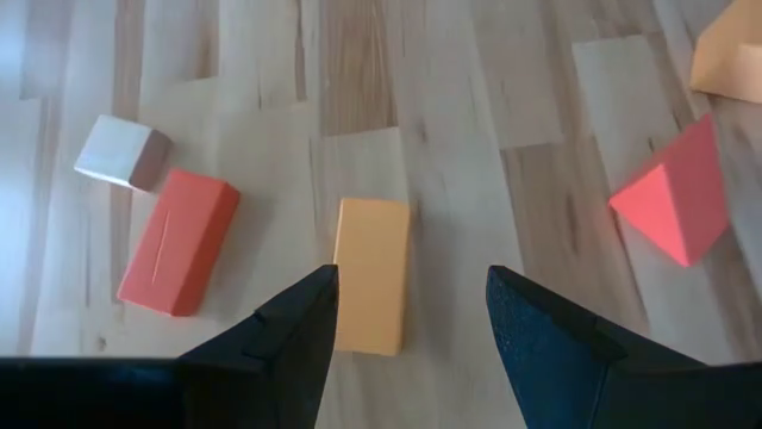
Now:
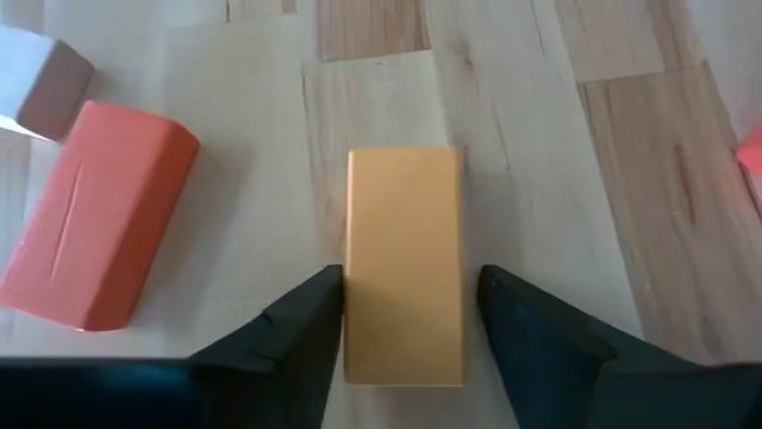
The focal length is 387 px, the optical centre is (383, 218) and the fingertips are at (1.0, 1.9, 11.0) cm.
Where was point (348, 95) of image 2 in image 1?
[340, 160]
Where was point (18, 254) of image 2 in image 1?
[132, 268]
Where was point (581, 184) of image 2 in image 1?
[499, 223]
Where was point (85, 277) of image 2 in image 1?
[173, 282]
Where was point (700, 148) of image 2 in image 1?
[585, 197]
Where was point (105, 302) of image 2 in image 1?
[183, 299]
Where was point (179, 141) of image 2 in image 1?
[228, 196]
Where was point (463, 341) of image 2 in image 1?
[402, 327]
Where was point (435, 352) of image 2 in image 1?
[381, 332]
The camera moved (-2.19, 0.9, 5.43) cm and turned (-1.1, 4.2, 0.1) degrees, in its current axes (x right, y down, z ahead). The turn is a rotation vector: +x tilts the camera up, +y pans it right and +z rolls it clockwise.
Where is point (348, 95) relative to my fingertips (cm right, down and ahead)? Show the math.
Same point in image 1: (340, 160)
Lens distortion: small
Corrected for the turn = (340, 160) rotated by (1.1, -4.2, -0.1) degrees = (311, 152)
Shift in y = 152 - 95 = 57 px
Pixels from centre = 152 - 218 = -66 px
Depth = (focal length * move down - pixels from centre * move ahead) / shift = (387 * 0.9 - (-66) * 5.43) / 57 = (348.3 - (-358.38)) / 57 = 706.68 / 57 = 12.4 cm
Right of the camera = (x - centre x) * depth / focal length = (348 - 383) * 12.4 / 387 = -1.1 cm
Down from the camera = (y - centre y) * depth / focal length = (95 - 218) * 12.4 / 387 = -3.9 cm
From the fingertips = (right, down, depth) - fingertips = (-1.1, -3.9, 12.4) - (1.0, 1.9, 11.0) = (-2.1, -5.8, 1.4) cm
If I closed now, would that point be between the fingertips? no
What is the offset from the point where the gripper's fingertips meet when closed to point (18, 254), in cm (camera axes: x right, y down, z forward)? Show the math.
Same point in image 1: (132, 268)
Lens distortion: small
Corrected for the turn = (132, 268) rotated by (1.1, -4.2, -0.1) degrees = (90, 263)
Shift in x = 90 - 18 = 72 px
Pixels from centre = 90 - 383 = -293 px
Depth = (focal length * move right - pixels from centre * move ahead) / shift = (387 * (-2.19) - (-293) * 5.43) / 72 = (-847.53 - (-1590.99)) / 72 = 743.46 / 72 = 10.3 cm
Right of the camera ≈ -9.9 cm
Down from the camera ≈ 1.0 cm
From the fingertips = (right, down, depth) - fingertips = (-9.9, 1.0, 10.3) - (1.0, 1.9, 11.0) = (-10.9, -0.9, -0.7) cm
If I closed now, would that point be between the fingertips? no
